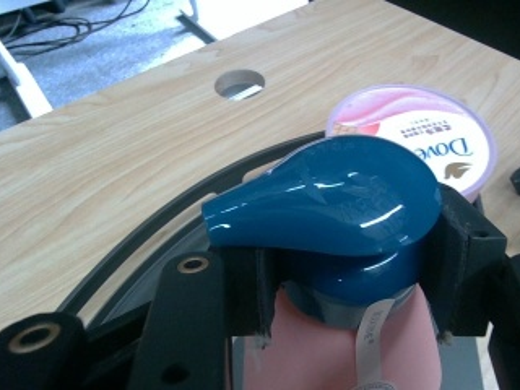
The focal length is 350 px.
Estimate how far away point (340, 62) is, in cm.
37.6
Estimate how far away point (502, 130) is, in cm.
31.3
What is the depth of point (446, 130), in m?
0.20
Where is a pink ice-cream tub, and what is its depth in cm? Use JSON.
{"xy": [405, 114], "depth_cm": 21.3}
